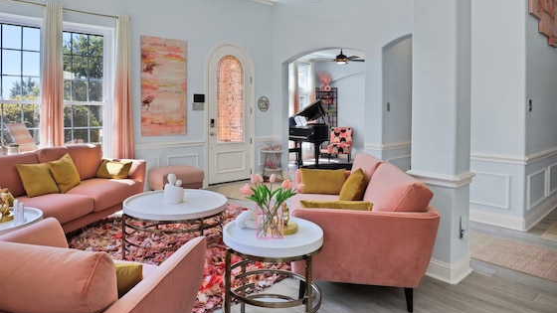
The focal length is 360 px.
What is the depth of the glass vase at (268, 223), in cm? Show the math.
Edges: (279, 205), (279, 238)
Actual size ≈ 20.2 cm
Size in pixels = 238 - 205 = 33 px
Distance = focal length × actual size / size in pixels = 360 × 20.2 / 33 = 220.4 cm
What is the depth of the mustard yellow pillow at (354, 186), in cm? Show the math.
Edges: (360, 168), (348, 201)
Actual size ≈ 31.4 cm
Size in pixels = √((360 - 348)² + (201 - 168)²) = 35 px
Distance = focal length × actual size / size in pixels = 360 × 31.4 / 35 = 323.0 cm
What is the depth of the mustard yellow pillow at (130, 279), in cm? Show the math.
Edges: (120, 261), (120, 298)
Actual size ≈ 14.2 cm
Size in pixels = 298 - 261 = 37 px
Distance = focal length × actual size / size in pixels = 360 × 14.2 / 37 = 138.2 cm
